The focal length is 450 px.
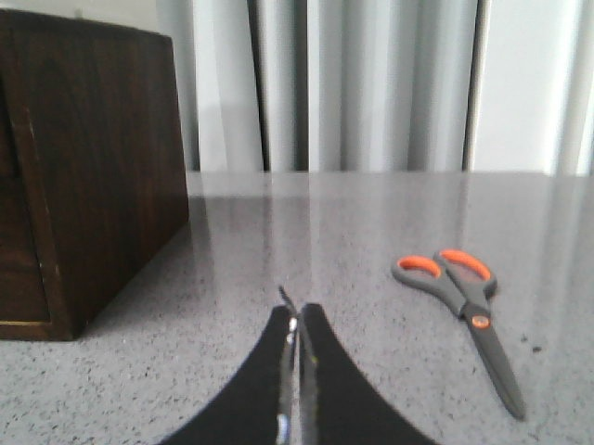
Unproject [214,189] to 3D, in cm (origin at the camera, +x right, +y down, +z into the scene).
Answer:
(-12.5, -3.4, 66.1)

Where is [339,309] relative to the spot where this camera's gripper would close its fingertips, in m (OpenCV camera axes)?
(0.028, 0.041, 0.224)

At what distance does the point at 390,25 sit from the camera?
668 mm

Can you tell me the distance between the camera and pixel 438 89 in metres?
0.721

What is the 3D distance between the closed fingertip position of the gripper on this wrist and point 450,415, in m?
0.161

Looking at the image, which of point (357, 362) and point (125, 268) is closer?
point (357, 362)

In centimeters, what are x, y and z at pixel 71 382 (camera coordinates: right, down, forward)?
(-13.4, 9.9, 26.8)

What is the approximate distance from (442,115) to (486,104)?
0.218ft

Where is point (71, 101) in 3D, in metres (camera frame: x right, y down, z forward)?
(-0.147, -0.072, 0.294)

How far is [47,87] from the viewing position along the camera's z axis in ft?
0.889

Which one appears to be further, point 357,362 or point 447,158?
point 447,158

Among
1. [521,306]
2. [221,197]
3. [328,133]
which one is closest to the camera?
[521,306]

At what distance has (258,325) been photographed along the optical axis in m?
0.321

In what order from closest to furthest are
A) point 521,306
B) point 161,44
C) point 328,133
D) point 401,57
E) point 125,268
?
point 521,306 < point 125,268 < point 161,44 < point 401,57 < point 328,133

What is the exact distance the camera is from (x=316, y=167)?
2.485 ft

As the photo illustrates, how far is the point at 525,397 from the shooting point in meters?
0.249

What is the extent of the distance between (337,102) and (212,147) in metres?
0.221

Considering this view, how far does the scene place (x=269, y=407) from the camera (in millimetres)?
71

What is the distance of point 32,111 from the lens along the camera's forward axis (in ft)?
0.848

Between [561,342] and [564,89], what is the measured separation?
0.501m

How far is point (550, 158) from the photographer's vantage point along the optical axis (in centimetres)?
71.2

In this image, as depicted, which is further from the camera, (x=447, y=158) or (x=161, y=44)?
(x=447, y=158)

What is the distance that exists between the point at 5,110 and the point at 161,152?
0.641ft

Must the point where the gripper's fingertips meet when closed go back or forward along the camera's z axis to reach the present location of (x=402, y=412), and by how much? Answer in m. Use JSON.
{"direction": "forward", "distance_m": 0.124}

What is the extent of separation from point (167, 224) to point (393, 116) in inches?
16.31

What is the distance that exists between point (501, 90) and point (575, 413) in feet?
1.863

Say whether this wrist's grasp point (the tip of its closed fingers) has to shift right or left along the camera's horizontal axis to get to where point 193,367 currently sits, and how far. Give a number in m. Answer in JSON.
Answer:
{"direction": "left", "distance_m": 0.066}
